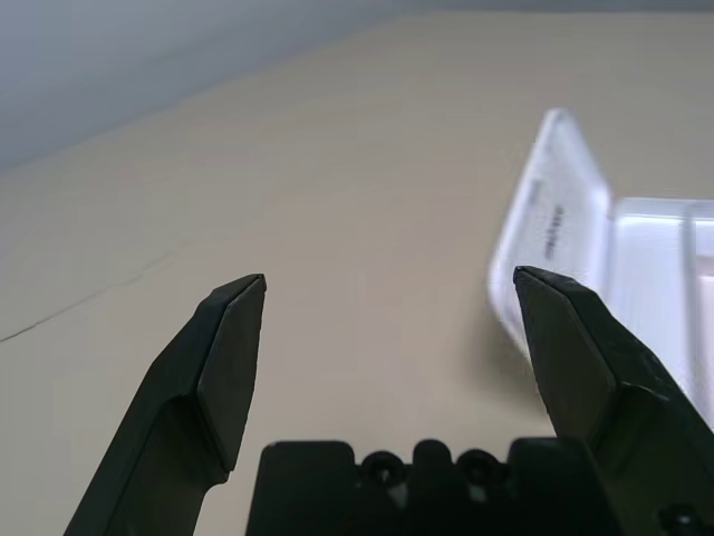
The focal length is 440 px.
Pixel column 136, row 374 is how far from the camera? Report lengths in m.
0.309
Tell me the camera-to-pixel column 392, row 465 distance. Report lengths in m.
0.062
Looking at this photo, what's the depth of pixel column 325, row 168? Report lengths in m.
0.489
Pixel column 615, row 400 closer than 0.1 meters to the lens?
yes
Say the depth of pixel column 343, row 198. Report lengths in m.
0.432
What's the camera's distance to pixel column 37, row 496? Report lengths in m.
0.252
